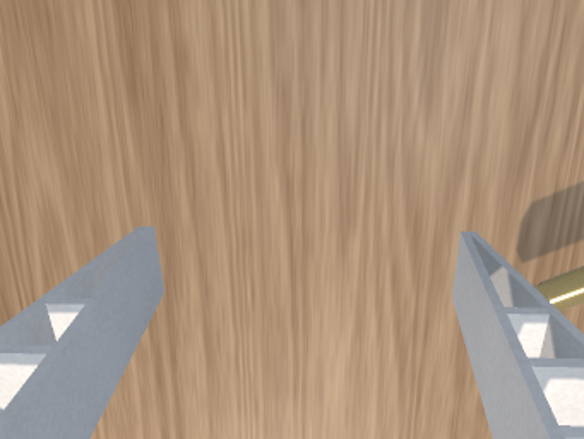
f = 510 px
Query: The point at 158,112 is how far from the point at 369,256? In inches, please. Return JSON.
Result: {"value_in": 3}
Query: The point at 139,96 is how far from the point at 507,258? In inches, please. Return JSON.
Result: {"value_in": 5}
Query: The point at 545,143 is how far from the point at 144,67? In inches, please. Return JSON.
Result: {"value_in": 5}
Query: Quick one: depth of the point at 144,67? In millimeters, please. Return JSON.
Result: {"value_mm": 154}
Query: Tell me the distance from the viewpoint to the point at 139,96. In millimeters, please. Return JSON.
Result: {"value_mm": 158}
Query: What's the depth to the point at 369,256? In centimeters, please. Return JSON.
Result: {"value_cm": 17}
